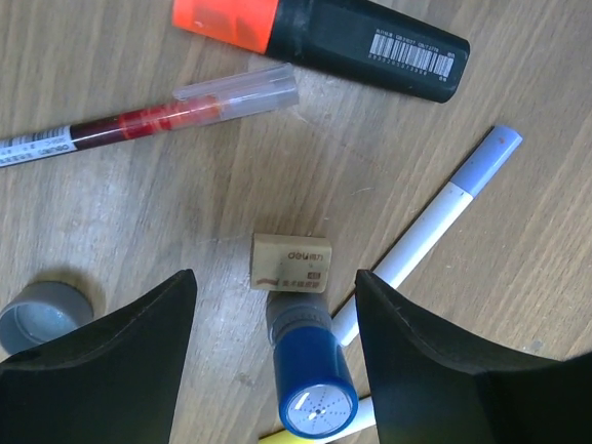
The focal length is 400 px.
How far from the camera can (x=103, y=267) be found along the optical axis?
0.170 metres

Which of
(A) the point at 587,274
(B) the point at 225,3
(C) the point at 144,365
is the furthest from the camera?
(A) the point at 587,274

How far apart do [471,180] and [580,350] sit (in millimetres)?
133

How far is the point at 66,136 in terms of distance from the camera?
5.62 inches

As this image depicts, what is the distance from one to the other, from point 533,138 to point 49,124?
19.8 cm

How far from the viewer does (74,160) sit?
155mm

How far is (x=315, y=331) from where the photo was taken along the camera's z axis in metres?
0.155

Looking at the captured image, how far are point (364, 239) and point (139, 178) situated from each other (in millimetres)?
99

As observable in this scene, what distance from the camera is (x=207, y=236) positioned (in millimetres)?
172

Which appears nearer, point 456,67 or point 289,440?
point 456,67

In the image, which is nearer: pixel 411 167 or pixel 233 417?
pixel 411 167

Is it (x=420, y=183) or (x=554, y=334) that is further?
(x=554, y=334)

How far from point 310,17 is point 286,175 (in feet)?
0.196

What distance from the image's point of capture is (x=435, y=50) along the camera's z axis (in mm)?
146

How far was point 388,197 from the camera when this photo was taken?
0.579 ft

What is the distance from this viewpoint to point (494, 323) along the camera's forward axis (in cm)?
20.7

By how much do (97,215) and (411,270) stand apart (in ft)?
0.445

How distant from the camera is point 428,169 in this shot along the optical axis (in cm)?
17.4

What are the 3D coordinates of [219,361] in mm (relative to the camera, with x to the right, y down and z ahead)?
(-37, 68, 194)

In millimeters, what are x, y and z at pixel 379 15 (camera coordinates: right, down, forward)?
(29, -71, 139)

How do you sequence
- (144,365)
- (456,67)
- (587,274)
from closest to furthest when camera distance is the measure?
(144,365)
(456,67)
(587,274)

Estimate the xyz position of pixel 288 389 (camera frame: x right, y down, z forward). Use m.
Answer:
(-0.002, 0.056, 0.133)

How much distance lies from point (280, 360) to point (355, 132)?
0.094 meters
